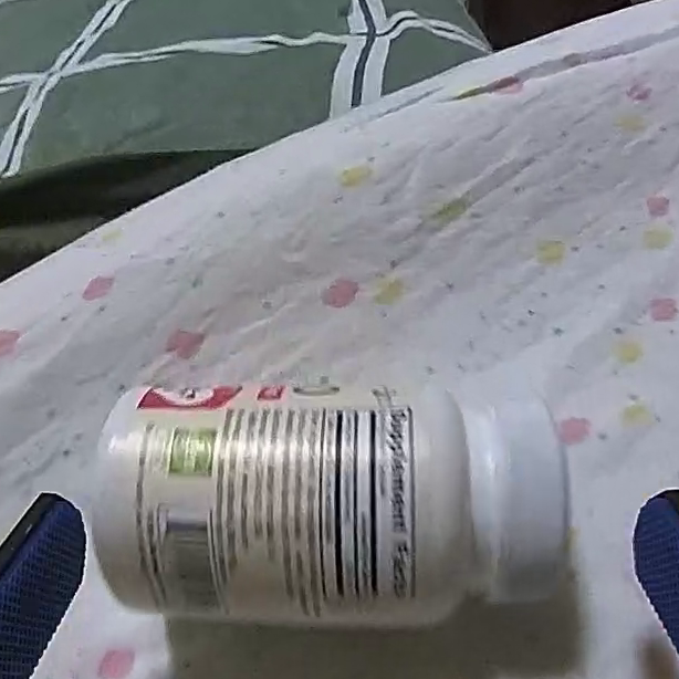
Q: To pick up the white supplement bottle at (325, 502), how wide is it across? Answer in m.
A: 0.042 meters
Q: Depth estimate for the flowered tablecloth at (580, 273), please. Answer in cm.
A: 18.2 centimeters
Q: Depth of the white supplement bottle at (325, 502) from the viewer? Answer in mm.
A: 106 millimeters
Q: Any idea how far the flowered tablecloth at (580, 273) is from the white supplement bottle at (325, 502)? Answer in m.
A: 0.111 meters
